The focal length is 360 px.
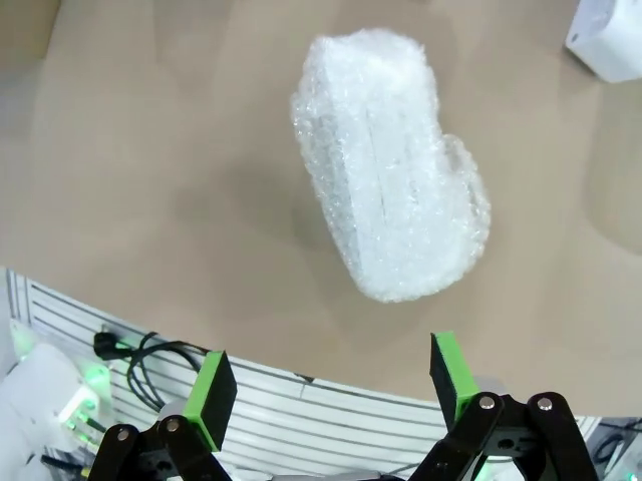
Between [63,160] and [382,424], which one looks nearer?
[63,160]

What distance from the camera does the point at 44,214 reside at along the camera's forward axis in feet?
0.899

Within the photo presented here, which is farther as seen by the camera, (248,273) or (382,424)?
(382,424)

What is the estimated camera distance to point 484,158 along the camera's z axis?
244 mm

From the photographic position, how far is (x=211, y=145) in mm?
252

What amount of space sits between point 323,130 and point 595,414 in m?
0.417

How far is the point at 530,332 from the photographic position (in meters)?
0.277

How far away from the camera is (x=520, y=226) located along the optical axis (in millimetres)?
255

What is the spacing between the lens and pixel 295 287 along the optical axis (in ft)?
0.910

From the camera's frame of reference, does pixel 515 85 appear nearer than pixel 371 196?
No

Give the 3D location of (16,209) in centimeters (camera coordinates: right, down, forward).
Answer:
(-31.4, -3.8, 27.4)

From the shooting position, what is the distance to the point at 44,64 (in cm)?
23.5

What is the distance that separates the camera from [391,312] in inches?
10.97

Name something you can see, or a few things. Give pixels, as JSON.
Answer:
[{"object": "unwrapped clock", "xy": [611, 40]}]

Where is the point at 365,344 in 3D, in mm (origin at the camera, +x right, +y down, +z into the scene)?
(33, 79, 287)

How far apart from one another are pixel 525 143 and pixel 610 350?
234mm

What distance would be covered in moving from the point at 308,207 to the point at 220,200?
0.067 meters

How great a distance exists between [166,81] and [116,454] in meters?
0.253
